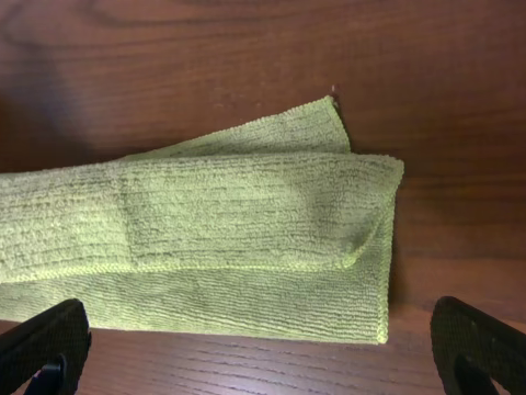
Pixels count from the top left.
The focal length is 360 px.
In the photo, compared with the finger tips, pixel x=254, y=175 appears higher.
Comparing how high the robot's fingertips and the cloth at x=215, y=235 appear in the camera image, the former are lower.
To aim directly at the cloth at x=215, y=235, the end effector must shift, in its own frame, down.
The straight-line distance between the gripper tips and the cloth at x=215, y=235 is 3.7in.
